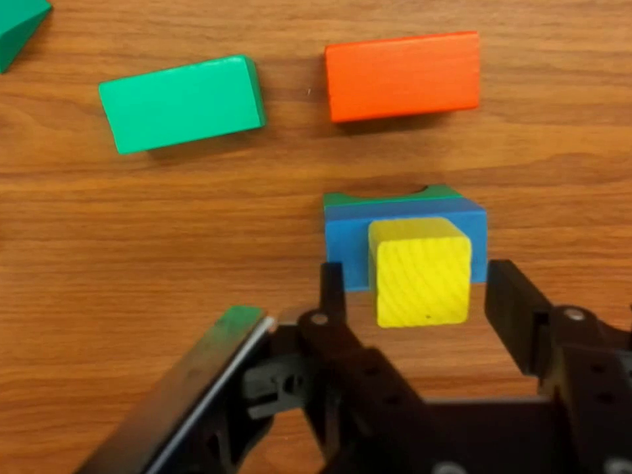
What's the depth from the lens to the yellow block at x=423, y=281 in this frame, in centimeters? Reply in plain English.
The z-distance from the camera to the yellow block at x=423, y=281 is 15.3 centimeters.

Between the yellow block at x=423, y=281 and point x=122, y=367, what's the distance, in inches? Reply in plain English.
The distance of the yellow block at x=423, y=281 from point x=122, y=367 is about 7.3 inches.

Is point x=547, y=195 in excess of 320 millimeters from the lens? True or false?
False.

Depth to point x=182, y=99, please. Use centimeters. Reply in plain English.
Relative to the camera, point x=182, y=99 sits at a depth of 19.7 centimeters.

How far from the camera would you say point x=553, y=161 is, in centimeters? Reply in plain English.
Along the camera's viewing axis, point x=553, y=161 is 22.7 centimeters out.

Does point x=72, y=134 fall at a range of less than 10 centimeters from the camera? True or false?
False.

